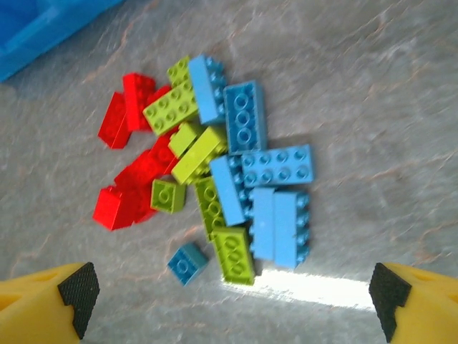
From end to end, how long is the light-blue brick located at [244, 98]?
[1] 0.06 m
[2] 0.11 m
[1] 0.06 m
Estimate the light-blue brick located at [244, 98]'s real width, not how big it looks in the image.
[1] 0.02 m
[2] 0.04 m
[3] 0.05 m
[2] 0.04 m
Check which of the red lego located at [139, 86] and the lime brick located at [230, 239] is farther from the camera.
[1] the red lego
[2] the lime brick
[1] the red lego
